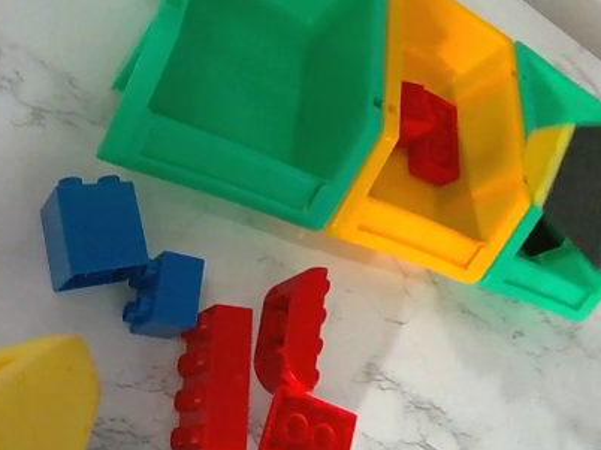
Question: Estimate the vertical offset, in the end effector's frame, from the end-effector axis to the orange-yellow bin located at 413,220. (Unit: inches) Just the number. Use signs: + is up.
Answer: -5

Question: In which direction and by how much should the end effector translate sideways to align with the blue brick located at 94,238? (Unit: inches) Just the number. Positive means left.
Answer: 5

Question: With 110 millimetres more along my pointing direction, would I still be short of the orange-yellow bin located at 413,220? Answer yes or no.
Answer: Yes.

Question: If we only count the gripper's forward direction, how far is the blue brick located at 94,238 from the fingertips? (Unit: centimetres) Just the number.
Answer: 13

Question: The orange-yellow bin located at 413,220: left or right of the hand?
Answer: right

